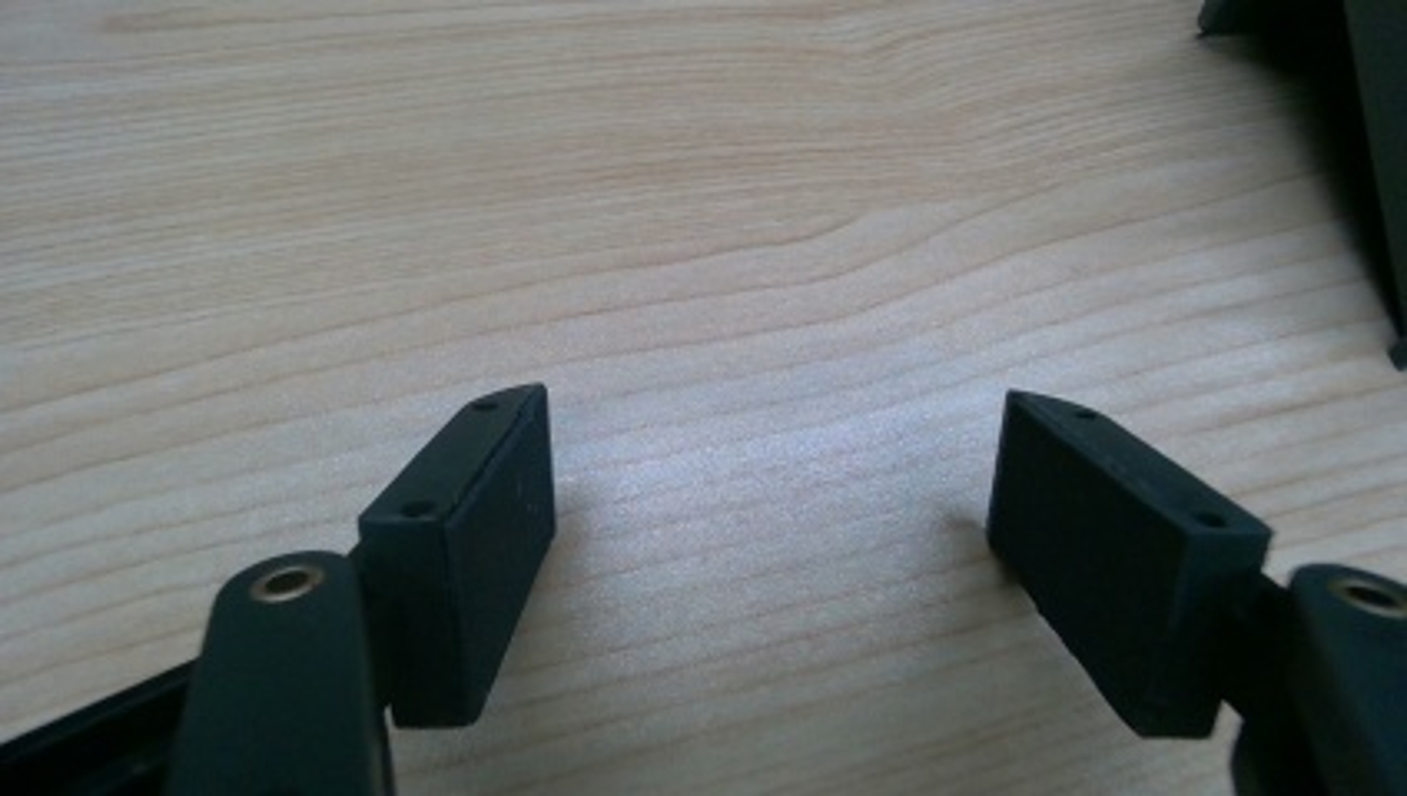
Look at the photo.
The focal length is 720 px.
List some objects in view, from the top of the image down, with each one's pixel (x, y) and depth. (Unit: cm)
- black plastic object: [1153, 578], 7.7 cm
- black plastic object: [300, 664], 6.3 cm

